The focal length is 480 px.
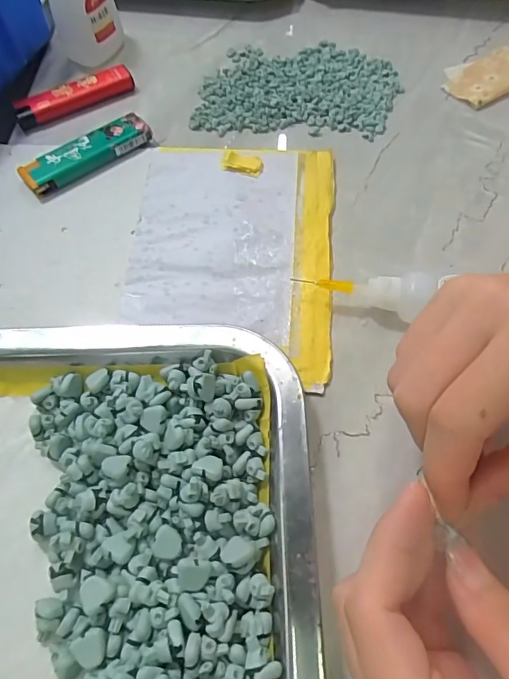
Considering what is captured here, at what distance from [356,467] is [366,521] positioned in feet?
0.075

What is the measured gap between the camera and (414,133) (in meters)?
0.305

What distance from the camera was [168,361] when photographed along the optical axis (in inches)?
8.91

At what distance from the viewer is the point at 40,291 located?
257 mm

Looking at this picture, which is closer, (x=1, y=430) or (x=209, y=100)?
(x=1, y=430)

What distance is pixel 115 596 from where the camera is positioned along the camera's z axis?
17.7cm

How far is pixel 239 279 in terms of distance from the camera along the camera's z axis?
0.255 metres

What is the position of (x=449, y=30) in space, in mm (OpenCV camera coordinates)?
(141, -224, 350)

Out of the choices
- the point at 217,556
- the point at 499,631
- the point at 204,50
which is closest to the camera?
the point at 499,631

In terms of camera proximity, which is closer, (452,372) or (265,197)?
(452,372)

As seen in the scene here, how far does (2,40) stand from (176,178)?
0.499 ft

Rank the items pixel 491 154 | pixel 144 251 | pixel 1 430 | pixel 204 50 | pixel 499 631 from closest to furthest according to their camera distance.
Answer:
pixel 499 631 < pixel 1 430 < pixel 144 251 < pixel 491 154 < pixel 204 50

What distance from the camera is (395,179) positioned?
28.8 cm

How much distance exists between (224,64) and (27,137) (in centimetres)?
14.3

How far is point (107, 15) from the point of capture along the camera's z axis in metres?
0.328

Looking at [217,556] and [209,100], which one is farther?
[209,100]

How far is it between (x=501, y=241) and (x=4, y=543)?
0.937 ft

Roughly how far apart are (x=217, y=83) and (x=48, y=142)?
4.64 inches

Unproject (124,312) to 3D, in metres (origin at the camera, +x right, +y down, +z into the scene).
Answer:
(-0.067, -0.014, 0.248)

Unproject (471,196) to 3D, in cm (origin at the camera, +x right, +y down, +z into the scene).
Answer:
(12.6, -8.3, 28.1)

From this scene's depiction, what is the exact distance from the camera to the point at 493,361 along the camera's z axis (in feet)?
0.471

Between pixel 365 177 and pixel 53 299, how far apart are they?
19.2 centimetres

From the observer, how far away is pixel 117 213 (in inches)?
10.99
